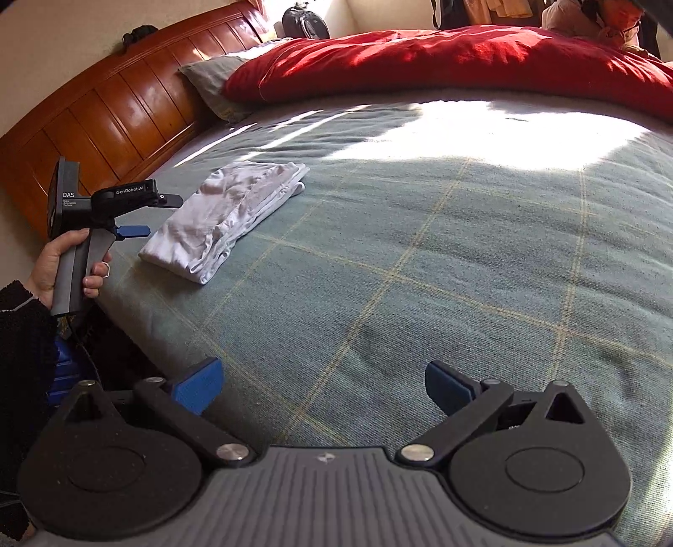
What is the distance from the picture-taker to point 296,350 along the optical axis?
0.265 m

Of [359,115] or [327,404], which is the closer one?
[327,404]

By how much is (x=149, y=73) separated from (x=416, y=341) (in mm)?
1354

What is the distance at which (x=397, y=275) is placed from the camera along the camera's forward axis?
0.919 ft

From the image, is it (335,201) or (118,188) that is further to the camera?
(335,201)

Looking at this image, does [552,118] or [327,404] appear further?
[552,118]

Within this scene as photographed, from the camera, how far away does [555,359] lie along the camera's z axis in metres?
0.177

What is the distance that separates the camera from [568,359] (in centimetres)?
17.1

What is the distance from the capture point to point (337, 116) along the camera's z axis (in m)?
0.644

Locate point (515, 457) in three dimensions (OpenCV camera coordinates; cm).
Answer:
(3.8, 3.4, 4.9)

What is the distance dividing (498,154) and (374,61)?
507 millimetres

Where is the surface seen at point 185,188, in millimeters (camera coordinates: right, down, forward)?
(-326, -235, 644)

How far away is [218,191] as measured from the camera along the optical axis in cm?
51.3

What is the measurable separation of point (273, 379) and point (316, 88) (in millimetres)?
848

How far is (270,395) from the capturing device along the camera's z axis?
0.251 m

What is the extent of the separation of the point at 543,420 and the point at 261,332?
0.259m

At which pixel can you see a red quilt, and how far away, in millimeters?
(462, 58), 511 millimeters

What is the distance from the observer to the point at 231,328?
308 millimetres
